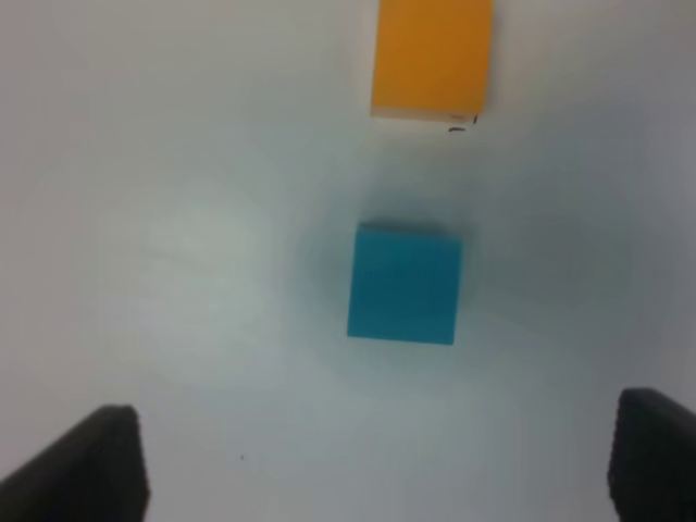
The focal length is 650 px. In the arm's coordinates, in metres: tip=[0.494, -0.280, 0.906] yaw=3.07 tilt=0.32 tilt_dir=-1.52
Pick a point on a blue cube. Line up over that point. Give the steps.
Blue cube: pixel (405, 283)
Spot straight below the gripper: (370, 324)
Error right in the picture ~ 0.013 m
Error up in the picture ~ 0.015 m
Picture right, in the arm's axes = (cos(yaw), sin(yaw)) = (cos(3.07), sin(3.07)) = (-0.997, 0.072)
Picture up, in the arm's axes = (-sin(yaw), cos(yaw)) = (-0.072, -0.997)
Move = error right * picture right + error up * picture up = 0.013 * (-0.997, 0.072) + 0.015 * (-0.072, -0.997) = (-0.014, -0.014) m
Target = tip + move = (0.494, -0.280) + (-0.014, -0.014) = (0.480, -0.294) m
Length of the move = sqrt((-0.014)**2 + (-0.014)**2) = 0.01980 m
Lined up before the move (within 0.02 m)? 0.01980 < 0.02, so yes
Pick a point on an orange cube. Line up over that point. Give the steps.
Orange cube: pixel (432, 56)
Spot straight below the gripper: (370, 324)
Error right in the picture ~ 0.021 m
Error up in the picture ~ 0.095 m
Picture right, in the arm's axes = (cos(yaw), sin(yaw)) = (cos(3.07), sin(3.07)) = (-0.997, 0.072)
Picture up, in the arm's axes = (-sin(yaw), cos(yaw)) = (-0.072, -0.997)
Move = error right * picture right + error up * picture up = 0.021 * (-0.997, 0.072) + 0.095 * (-0.072, -0.997) = (-0.028, -0.093) m
Target = tip + move = (0.494, -0.280) + (-0.028, -0.093) = (0.466, -0.373) m
Length of the move = sqrt((-0.028)**2 + (-0.093)**2) = 0.097 m
Lined up before the move (within 0.02 m)? 0.097 >= 0.02, so no
